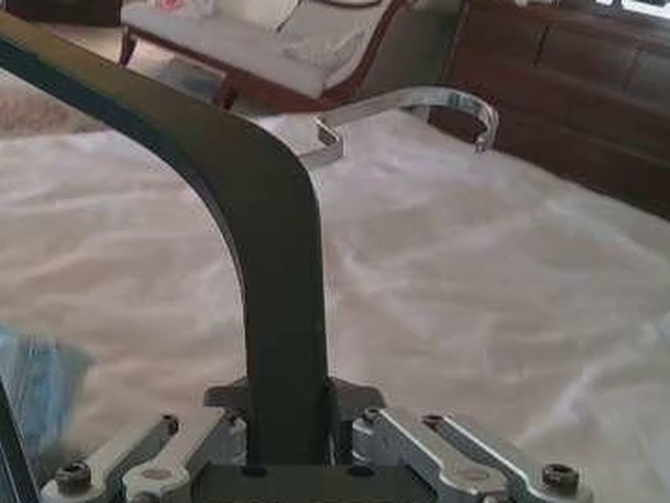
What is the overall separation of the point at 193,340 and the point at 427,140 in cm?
97.8

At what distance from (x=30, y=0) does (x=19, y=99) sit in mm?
1836

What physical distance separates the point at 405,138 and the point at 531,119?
5.374ft

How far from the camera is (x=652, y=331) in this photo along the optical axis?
3.253ft

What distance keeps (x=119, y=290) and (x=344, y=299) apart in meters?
0.247

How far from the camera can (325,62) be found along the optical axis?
329.7 cm

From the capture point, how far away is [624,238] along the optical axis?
130.4 centimetres

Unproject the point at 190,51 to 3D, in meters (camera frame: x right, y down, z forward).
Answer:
(-0.758, -1.051, 3.724)

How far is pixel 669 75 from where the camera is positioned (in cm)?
270.3

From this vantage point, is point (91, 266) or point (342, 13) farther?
point (342, 13)

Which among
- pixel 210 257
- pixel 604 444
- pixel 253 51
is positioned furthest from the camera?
pixel 253 51

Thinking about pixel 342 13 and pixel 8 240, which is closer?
pixel 8 240

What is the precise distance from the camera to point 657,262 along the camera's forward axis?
125.2 cm

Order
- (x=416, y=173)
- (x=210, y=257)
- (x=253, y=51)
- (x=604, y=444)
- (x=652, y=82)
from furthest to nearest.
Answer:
(x=253, y=51) → (x=652, y=82) → (x=416, y=173) → (x=210, y=257) → (x=604, y=444)

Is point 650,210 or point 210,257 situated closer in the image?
point 210,257

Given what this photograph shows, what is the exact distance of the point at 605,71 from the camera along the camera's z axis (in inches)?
110.85

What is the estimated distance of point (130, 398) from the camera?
599 millimetres

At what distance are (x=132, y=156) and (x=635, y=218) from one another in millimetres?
929

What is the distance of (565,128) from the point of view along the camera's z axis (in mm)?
2939

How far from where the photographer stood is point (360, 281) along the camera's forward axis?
0.880 metres

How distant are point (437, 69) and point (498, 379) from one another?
291.9cm

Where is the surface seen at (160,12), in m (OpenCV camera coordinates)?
(-0.938, -1.292, 3.804)

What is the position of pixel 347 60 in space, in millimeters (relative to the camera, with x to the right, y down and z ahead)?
(53, -848, 3224)
